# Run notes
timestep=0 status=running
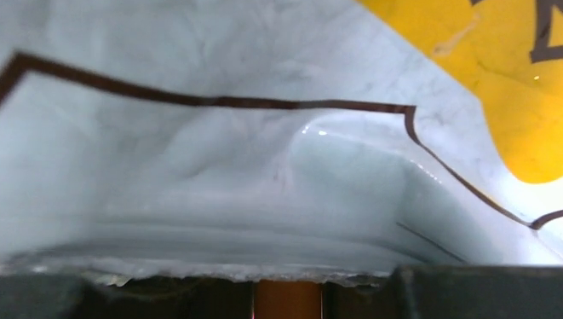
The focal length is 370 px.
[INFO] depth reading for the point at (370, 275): 7.5 centimetres
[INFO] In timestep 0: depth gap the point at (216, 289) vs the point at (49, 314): 4.1 centimetres
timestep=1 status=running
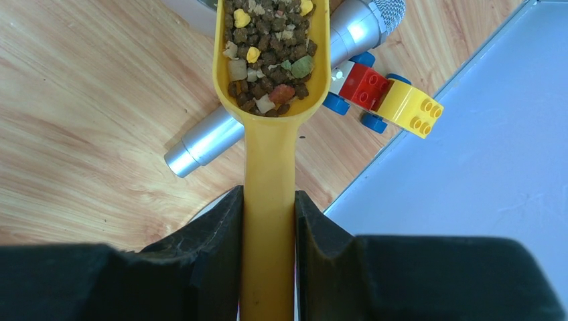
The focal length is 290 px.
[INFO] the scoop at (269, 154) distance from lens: 12.3 centimetres
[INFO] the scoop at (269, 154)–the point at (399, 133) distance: 32.8 centimetres
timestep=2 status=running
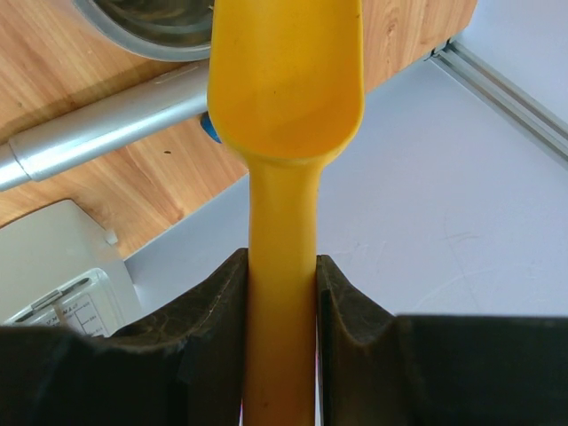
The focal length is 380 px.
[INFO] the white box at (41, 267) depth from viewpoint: 28.5 centimetres
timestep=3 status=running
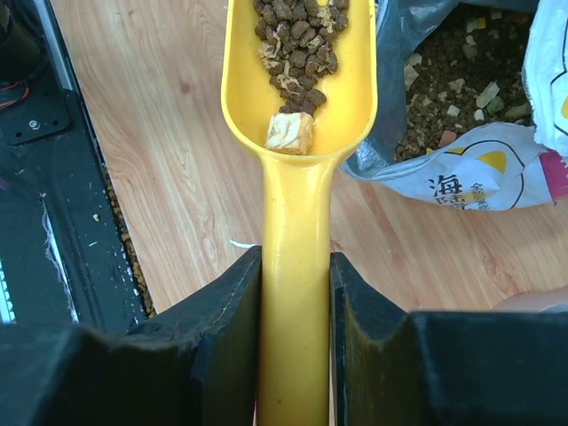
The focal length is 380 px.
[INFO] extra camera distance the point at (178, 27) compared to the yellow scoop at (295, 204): 37.3 centimetres
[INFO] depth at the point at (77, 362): 3.8 centimetres
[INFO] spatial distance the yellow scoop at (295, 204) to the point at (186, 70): 41.7 centimetres
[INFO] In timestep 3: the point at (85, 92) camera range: 47.1 centimetres
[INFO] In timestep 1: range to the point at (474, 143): 38.1 centimetres
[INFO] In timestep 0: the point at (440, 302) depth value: 3.1 centimetres
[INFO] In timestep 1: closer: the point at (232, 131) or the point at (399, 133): the point at (232, 131)
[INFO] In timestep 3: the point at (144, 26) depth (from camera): 49.6 centimetres
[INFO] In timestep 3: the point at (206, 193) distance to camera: 44.1 centimetres
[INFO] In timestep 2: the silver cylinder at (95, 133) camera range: 24.6 centimetres
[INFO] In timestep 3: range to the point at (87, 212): 43.2 centimetres
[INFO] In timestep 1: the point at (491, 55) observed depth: 43.0 centimetres
